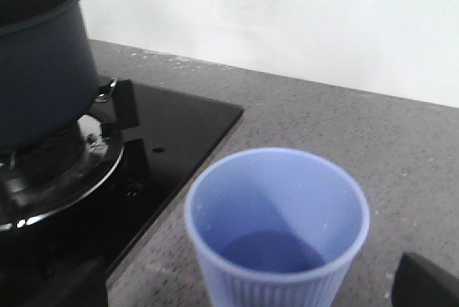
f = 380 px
- Compared with the light-blue cup, which side is the pot at (49,84) on in the image, left or right?
- Left
- With the pot at (49,84) as the reference, is the light-blue cup down or up on screen?
- Down
